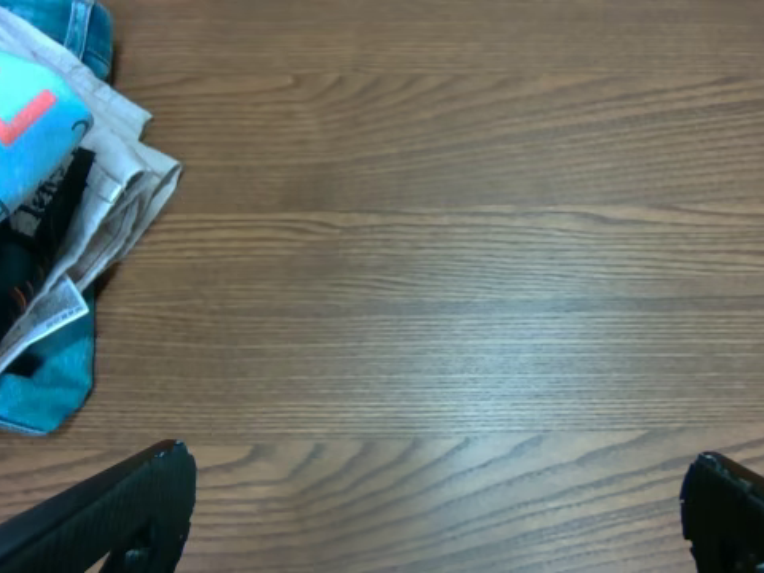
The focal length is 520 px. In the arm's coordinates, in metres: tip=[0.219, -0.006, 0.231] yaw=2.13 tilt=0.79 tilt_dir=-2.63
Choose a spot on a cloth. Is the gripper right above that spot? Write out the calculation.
Cloth: at (11, 120)
Going straight down, the gripper lands at: (420, 466)
Error right in the picture: about -0.186 m
Error up in the picture: about 0.142 m
Picture right, in the arm's axes = (cos(yaw), sin(yaw)) = (cos(2.13), sin(2.13)) = (-0.531, 0.848)
Picture up, in the arm's axes = (-sin(yaw), cos(yaw)) = (-0.848, -0.531)
Move = error right * picture right + error up * picture up = -0.186 * (-0.531, 0.848) + 0.142 * (-0.848, -0.531) = (-0.022, -0.233) m
New position = tip + move = (0.219, -0.006) + (-0.022, -0.233) = (0.197, -0.239) m
Distance to move = sqrt((-0.022)^2 + (-0.233)^2) = 0.234 m
Lined up (within 0.02 m)? 0.234 >= 0.02, so no
